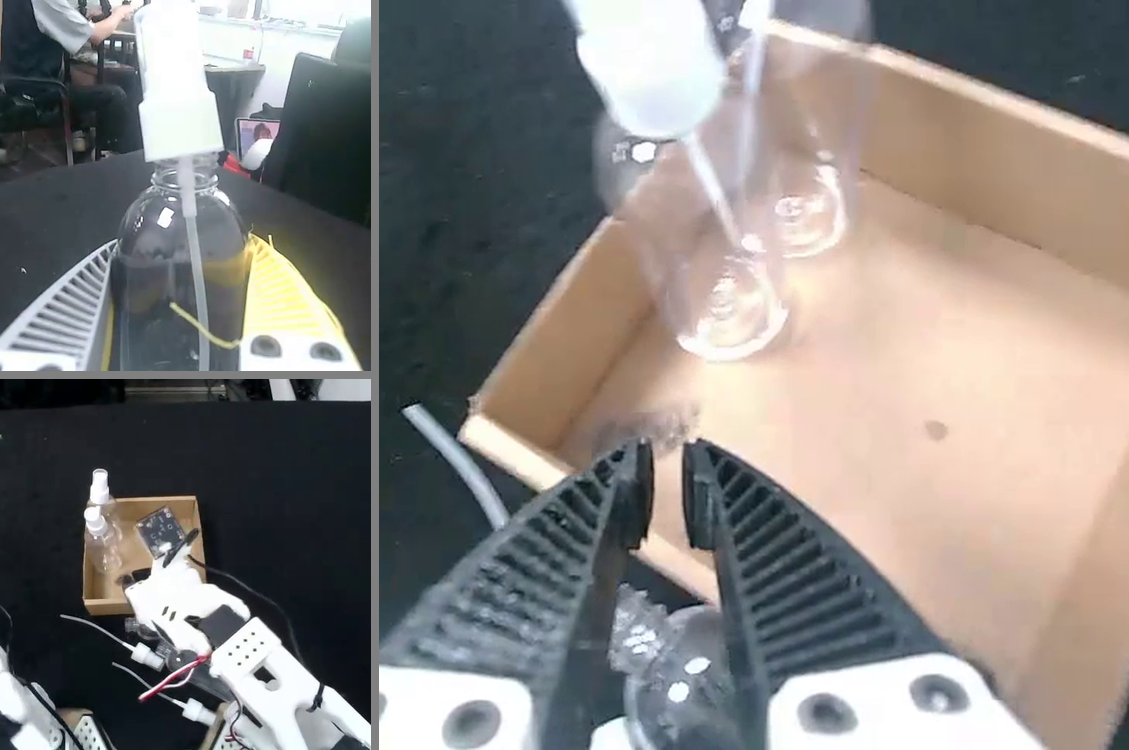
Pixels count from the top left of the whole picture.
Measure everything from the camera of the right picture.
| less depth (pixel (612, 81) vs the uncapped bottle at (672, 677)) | pixel (612, 81) |
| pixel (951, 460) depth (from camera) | 21.1 cm |
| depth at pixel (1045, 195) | 20.6 cm |
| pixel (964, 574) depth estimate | 20.0 cm |
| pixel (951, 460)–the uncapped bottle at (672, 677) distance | 9.9 cm |
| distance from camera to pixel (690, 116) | 13.4 cm |
